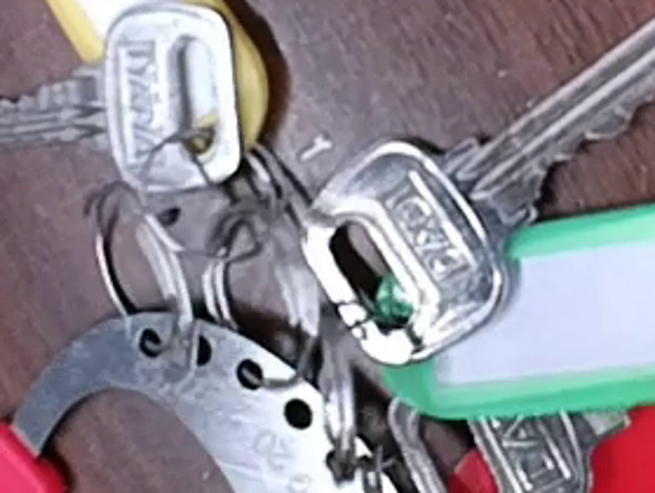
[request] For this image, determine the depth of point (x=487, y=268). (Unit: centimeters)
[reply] about 8.8 centimeters
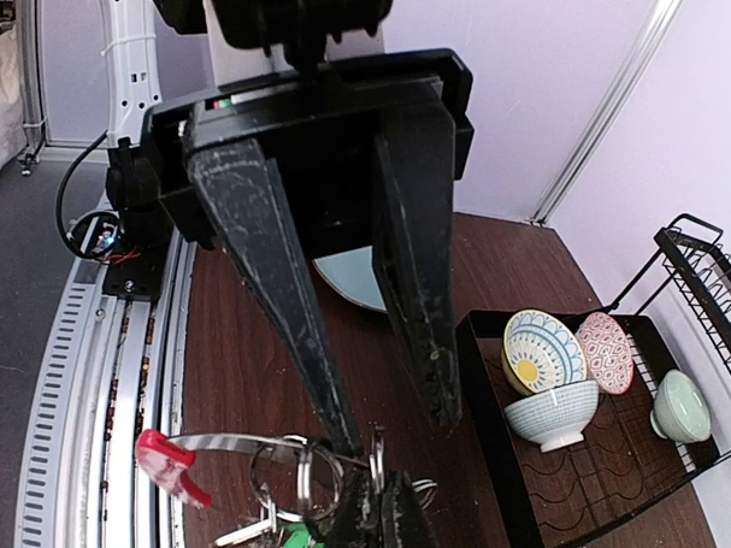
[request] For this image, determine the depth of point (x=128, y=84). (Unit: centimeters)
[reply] about 31.9 centimeters
